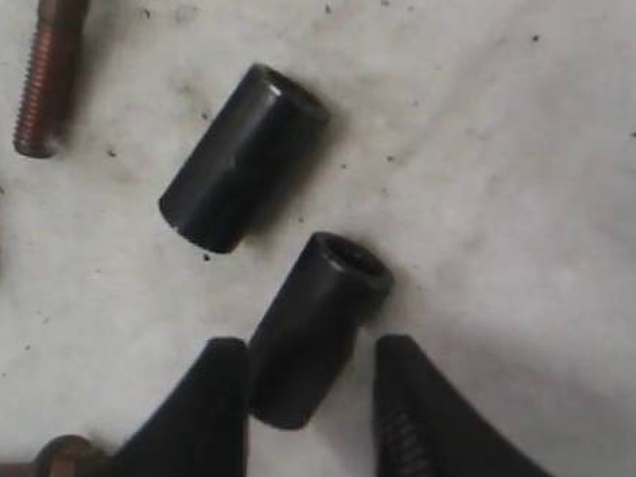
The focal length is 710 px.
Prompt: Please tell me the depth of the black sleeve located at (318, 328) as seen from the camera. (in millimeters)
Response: I'd estimate 125 millimeters.

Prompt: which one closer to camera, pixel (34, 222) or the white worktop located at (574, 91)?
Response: The closer one is the white worktop located at (574, 91).

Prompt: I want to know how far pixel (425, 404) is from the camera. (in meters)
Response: The depth is 0.094 meters.

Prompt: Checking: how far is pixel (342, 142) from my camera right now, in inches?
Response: The depth is 5.3 inches.

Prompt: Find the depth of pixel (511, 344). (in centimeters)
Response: 13.2 centimeters, roughly.

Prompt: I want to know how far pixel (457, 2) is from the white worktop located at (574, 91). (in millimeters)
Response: Close to 26 millimeters.

